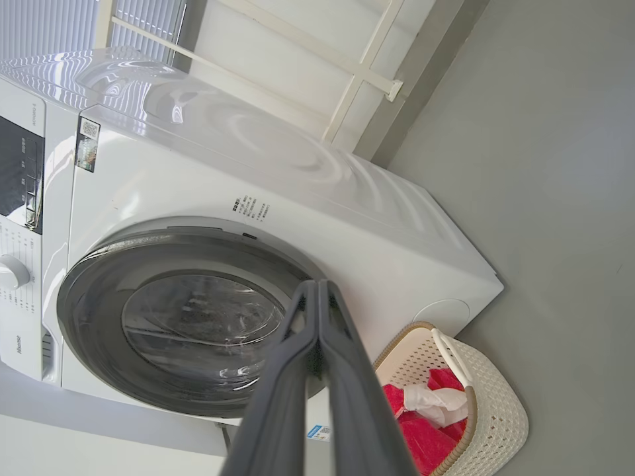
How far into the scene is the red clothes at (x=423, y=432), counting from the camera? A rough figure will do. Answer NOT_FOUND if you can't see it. 444 millimeters
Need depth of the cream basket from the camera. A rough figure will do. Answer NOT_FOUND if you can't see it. 385 millimeters
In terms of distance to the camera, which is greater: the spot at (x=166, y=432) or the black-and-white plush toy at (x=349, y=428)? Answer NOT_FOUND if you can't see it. NOT_FOUND
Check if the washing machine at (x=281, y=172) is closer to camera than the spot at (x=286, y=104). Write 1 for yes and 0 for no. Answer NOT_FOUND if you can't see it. 1
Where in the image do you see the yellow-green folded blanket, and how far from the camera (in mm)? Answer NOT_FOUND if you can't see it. NOT_FOUND
